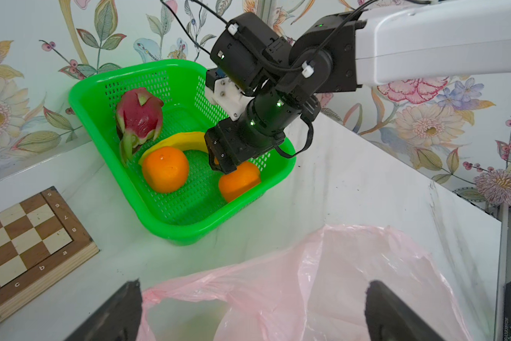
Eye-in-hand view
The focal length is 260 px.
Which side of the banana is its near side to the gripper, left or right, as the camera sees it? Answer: right
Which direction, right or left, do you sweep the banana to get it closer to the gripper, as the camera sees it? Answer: right
